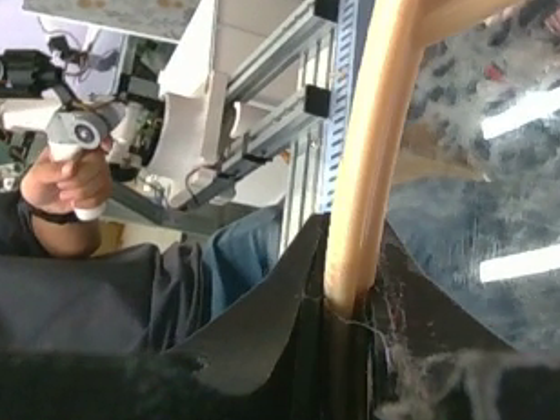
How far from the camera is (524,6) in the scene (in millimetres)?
436

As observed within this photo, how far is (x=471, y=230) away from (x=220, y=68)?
1.000 m

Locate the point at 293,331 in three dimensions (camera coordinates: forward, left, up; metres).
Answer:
(0.086, -0.002, -0.014)

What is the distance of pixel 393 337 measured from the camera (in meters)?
0.083

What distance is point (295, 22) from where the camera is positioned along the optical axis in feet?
2.420

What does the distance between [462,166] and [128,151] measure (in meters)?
0.555

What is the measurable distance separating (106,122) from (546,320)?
0.635 metres

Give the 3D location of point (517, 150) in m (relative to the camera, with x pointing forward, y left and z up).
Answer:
(0.419, -0.144, 0.036)

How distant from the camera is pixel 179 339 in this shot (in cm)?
102.0

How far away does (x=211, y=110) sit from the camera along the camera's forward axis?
903mm

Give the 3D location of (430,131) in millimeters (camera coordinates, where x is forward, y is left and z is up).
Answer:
(512, -110, 57)

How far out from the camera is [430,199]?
19.51 inches

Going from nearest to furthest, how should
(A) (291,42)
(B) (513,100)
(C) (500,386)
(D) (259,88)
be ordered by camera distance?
1. (C) (500,386)
2. (B) (513,100)
3. (A) (291,42)
4. (D) (259,88)

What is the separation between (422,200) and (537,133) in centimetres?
11.6

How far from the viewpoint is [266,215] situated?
3.447 ft

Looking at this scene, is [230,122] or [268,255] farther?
[268,255]

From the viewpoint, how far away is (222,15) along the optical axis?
1.418 metres

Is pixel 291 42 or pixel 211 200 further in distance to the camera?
pixel 211 200

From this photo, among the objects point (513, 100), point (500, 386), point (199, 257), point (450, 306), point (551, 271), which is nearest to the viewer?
point (500, 386)

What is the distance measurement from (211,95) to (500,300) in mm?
581

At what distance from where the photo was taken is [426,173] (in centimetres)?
50.7

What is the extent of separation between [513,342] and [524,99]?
5.71 inches

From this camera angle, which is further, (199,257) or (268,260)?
(199,257)
